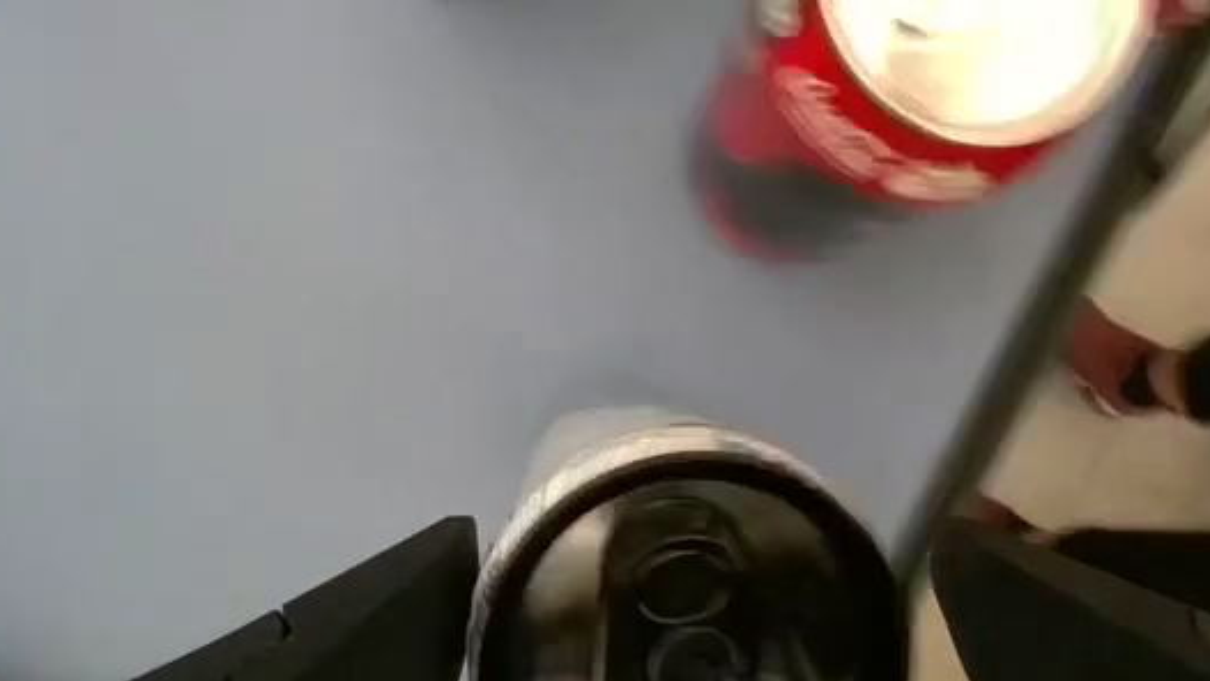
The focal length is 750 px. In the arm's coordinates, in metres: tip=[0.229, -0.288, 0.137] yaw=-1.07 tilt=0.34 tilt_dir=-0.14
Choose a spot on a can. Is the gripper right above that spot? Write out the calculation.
Can: pixel (691, 633)
Where the gripper would land: (708, 549)
Offset right in the picture ~ -0.006 m
Offset up in the picture ~ -0.007 m
Picture right, in the arm's axes = (cos(yaw), sin(yaw)) = (cos(-1.07), sin(-1.07)) = (0.480, -0.877)
Picture up, in the arm's axes = (-sin(yaw), cos(yaw)) = (0.877, 0.480)
Move = offset right * picture right + offset up * picture up = -0.006 * (0.480, -0.877) + (-0.007) * (0.877, 0.480) = (-0.009, 0.002) m
New position = tip + move = (0.229, -0.288) + (-0.009, 0.002) = (0.220, -0.286) m
Distance to move = sqrt((-0.009)**2 + 0.002**2) = 0.009 m
Lined up (within 0.02 m)? 0.009 < 0.02, so yes
